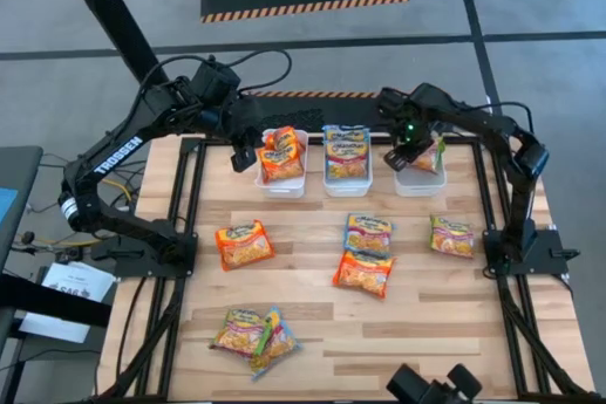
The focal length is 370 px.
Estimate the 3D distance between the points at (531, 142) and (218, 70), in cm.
61.7
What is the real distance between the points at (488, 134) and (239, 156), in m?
0.49
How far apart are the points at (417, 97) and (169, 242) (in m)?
0.67
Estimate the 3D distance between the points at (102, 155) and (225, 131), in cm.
21.6
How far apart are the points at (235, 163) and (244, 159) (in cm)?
2.6
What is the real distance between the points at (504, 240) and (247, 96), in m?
0.69
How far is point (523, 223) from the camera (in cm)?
85.8
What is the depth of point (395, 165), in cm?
94.2
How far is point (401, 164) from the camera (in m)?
0.94
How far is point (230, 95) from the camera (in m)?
0.79
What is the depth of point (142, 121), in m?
0.62
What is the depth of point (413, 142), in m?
0.93
